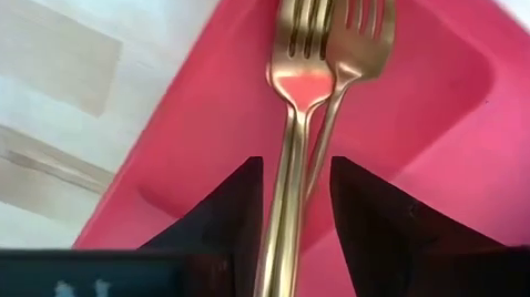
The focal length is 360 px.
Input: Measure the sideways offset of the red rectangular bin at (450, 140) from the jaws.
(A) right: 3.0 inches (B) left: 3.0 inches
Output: (A) right: 3.0 inches
